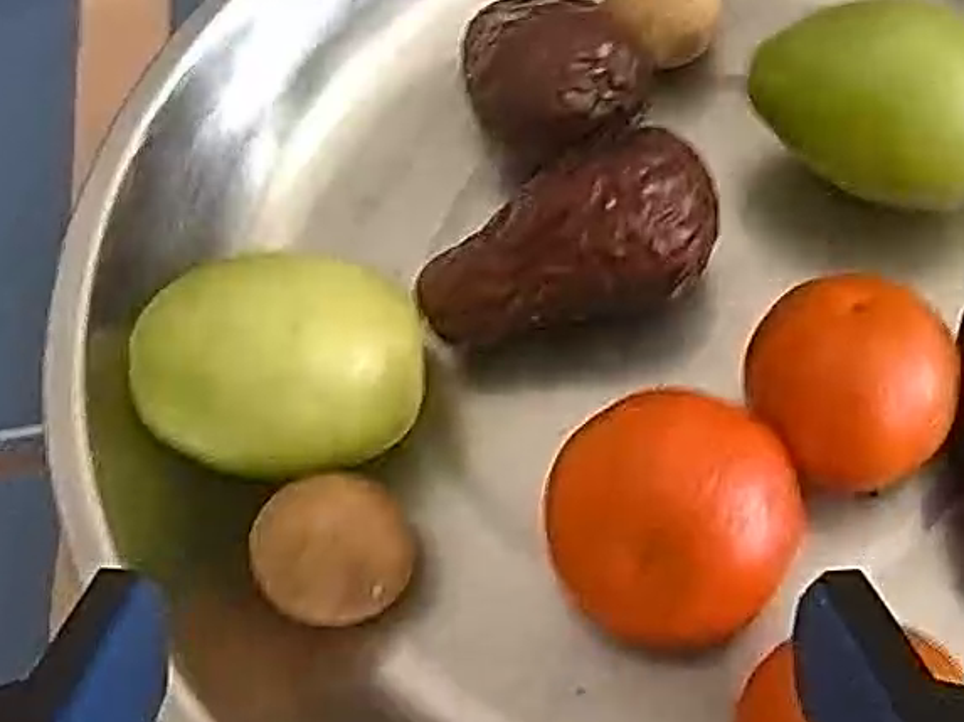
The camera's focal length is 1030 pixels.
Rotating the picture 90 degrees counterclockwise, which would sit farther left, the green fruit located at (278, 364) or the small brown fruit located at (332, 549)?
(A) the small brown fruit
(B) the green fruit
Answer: (B) the green fruit
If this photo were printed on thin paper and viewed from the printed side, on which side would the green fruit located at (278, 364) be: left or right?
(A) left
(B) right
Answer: (A) left
